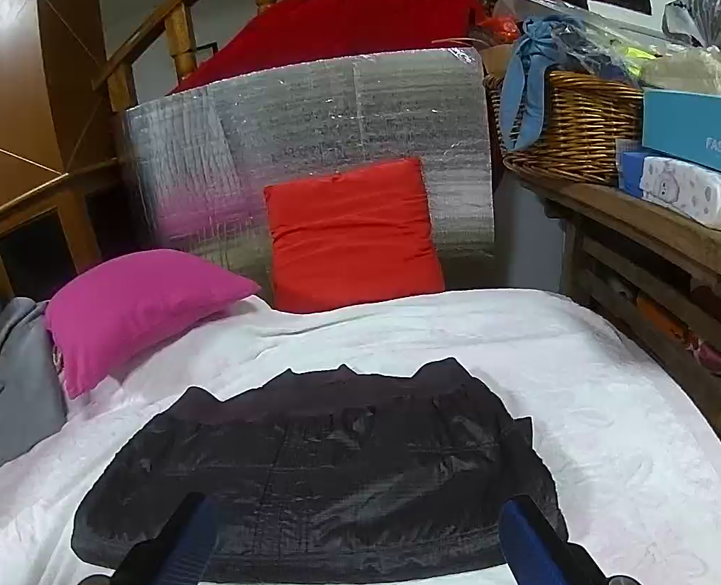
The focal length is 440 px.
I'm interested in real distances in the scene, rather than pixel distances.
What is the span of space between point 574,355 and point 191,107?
41.98 inches

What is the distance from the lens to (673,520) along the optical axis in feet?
1.092

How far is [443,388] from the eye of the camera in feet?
1.777

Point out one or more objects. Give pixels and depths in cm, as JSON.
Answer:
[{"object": "bed", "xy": [631, 444], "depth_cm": 44.9}]

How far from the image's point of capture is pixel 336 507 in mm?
361

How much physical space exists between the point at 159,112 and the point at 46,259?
0.502 meters

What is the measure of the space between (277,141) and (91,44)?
721mm

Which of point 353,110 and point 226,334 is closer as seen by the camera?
point 226,334

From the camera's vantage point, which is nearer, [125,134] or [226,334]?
[226,334]

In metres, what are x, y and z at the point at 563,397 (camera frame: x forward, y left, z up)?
(0.554, -0.287, -0.138)

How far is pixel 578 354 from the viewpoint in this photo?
647mm

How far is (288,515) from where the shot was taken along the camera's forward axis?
353mm

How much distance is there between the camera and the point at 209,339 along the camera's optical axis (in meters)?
0.789

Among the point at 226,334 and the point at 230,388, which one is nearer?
the point at 230,388

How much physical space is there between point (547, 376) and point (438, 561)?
37.0cm

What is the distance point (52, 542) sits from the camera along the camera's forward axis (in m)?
0.393

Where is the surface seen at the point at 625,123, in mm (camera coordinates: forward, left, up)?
(649, -474, 334)

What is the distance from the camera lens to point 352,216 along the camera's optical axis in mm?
1064
